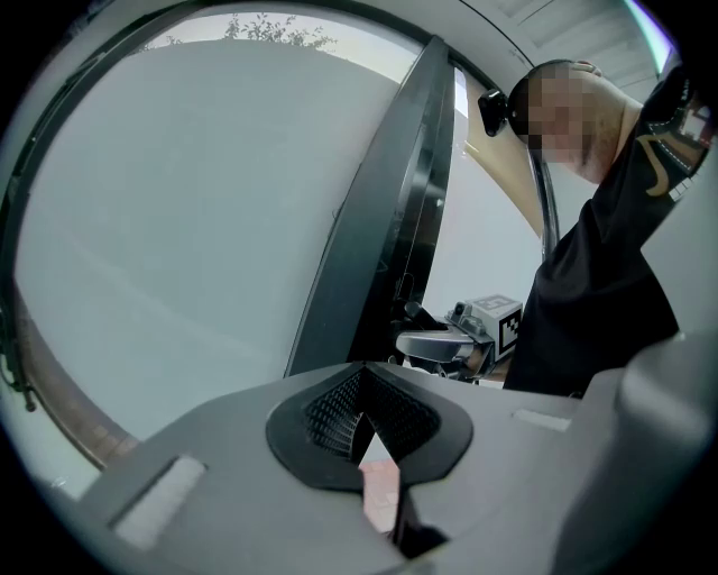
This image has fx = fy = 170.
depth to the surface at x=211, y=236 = 183 mm.
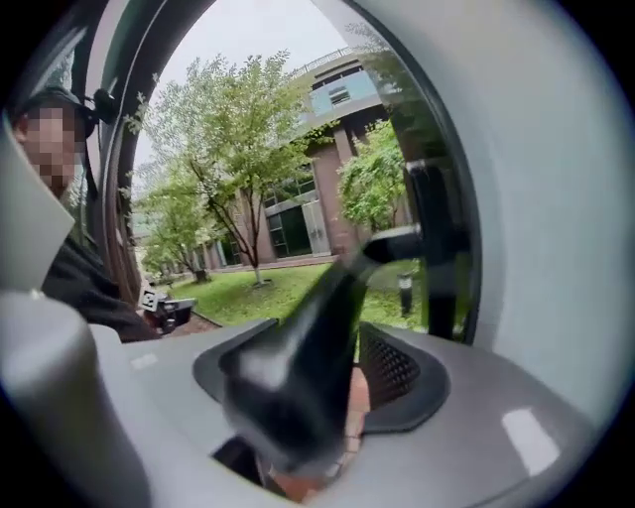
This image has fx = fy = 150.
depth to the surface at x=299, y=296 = 2979 mm.
